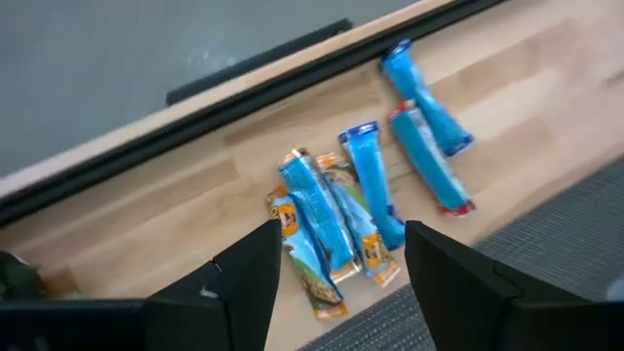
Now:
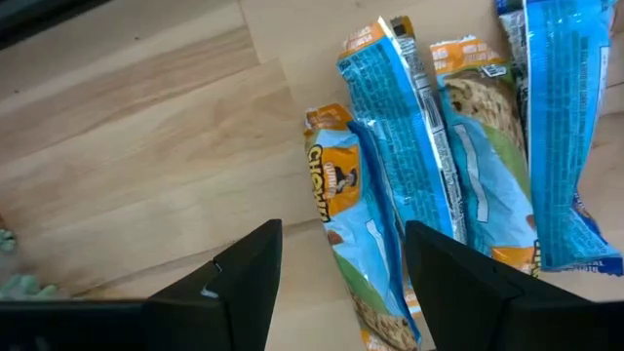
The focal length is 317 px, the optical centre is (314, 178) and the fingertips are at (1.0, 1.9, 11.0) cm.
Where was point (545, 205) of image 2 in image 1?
[376, 214]
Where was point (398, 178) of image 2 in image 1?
[313, 215]
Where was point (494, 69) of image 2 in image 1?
[344, 164]
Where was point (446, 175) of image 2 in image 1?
[334, 210]
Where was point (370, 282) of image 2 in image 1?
[311, 268]
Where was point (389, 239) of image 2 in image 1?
[315, 246]
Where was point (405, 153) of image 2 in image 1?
[315, 204]
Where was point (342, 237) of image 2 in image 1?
[293, 247]
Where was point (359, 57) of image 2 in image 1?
[287, 166]
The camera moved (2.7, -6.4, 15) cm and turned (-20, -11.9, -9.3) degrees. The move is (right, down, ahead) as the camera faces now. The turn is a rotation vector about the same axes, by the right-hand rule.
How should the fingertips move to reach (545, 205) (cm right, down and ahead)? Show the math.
Match in image 1: (376, 214)
Lens distortion: small
With the camera's turn undone = (376, 214) rotated by (20, 11.9, 9.3) degrees = (452, 117)
Disparity in x = 452 - 545 = -93 px
Pixels from centre = 452 - 314 = 138 px
Depth = (focal length × move right - pixels from centre × move ahead) / disparity = (317 × 2.7 - 138 × 15) / (-93) = (855.9 - 2070) / (-93) = -1214.1 / (-93) = 13.1 cm
Right of the camera = (x - centre x) × depth / focal length = (545 - 314) × 13.1 / 317 = 9.5 cm
Down from the camera = (y - centre y) × depth / focal length = (205 - 178) × 13.1 / 317 = 1.1 cm
Offset = (right, down, depth) - fingertips = (9.5, 1.1, 13.1) - (1.0, 1.9, 11.0) = (8.5, -0.8, 2.1) cm
Would the fingertips close on that exact spot? no
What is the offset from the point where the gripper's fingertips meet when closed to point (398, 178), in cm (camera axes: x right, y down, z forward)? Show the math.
Match in image 1: (313, 215)
Lens distortion: small
With the camera's turn undone = (313, 215) rotated by (20, 11.9, 9.3) degrees = (384, 107)
Disparity in y = 107 - 178 = -71 px
Pixels from centre = 107 - 178 = -71 px
Depth = (focal length × move down - pixels from centre × move ahead) / disparity = (317 × (-6.4) - (-71) × 15) / (-71) = (-2028.8 - (-1065)) / (-71) = -963.8 / (-71) = 13.6 cm
Right of the camera = (x - centre x) × depth / focal length = (398 - 314) × 13.6 / 317 = 3.6 cm
Down from the camera = (y - centre y) × depth / focal length = (178 - 178) × 13.6 / 317 = 0.0 cm
Offset = (right, down, depth) - fingertips = (3.6, 0.0, 13.6) - (1.0, 1.9, 11.0) = (2.6, -1.9, 2.6) cm
Would the fingertips close on that exact spot? no
